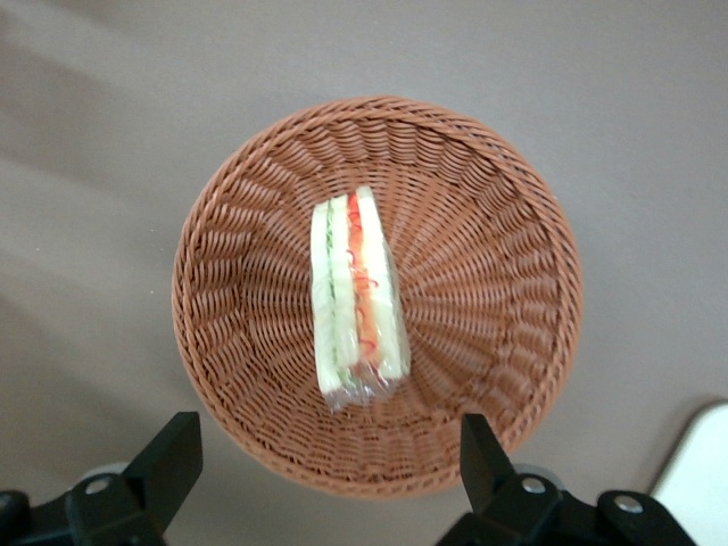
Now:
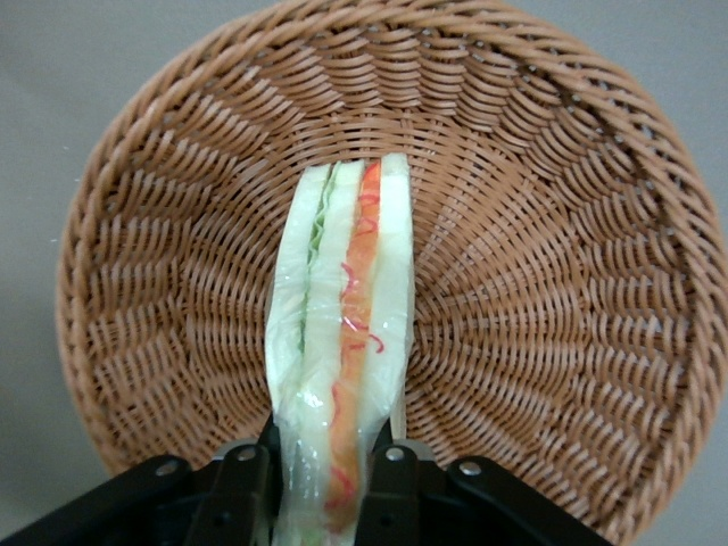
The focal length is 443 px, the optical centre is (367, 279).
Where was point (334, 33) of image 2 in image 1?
[309, 131]
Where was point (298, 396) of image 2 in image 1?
[332, 323]
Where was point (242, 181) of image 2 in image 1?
[269, 226]
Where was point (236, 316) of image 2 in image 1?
[281, 313]
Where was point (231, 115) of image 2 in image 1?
[258, 187]
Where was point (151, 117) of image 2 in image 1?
[216, 199]
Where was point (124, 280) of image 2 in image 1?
[209, 302]
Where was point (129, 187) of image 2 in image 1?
[206, 242]
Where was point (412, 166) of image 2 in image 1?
[373, 193]
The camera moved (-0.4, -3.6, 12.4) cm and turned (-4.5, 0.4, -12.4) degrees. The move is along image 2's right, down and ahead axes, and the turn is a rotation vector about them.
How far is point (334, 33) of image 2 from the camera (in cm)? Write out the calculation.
In image 1: (309, 131)
Lens distortion: small
Without the rotation = (309, 131) rotated by (4.5, -0.4, 12.4) degrees = (342, 82)
Disparity in y = 82 - 33 = 49 px
Pixels from centre = 82 - 279 = -197 px
Depth = (focal length × move down - pixels from centre × move ahead) / disparity = (443 × (-3.6) - (-197) × 12.4) / 49 = (-1594.8 - (-2442.8)) / 49 = 848 / 49 = 17.3 cm
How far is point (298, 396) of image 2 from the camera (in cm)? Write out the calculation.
In image 1: (332, 323)
Lens distortion: small
Without the rotation = (332, 323) rotated by (4.5, -0.4, 12.4) degrees = (324, 280)
Disparity in y = 280 - 396 = -116 px
Pixels from centre = 280 - 279 = 1 px
Depth = (focal length × move down - pixels from centre × move ahead) / disparity = (443 × (-3.6) - 1 × 12.4) / (-116) = (-1594.8 - 12.4) / (-116) = -1607.2 / (-116) = 13.9 cm
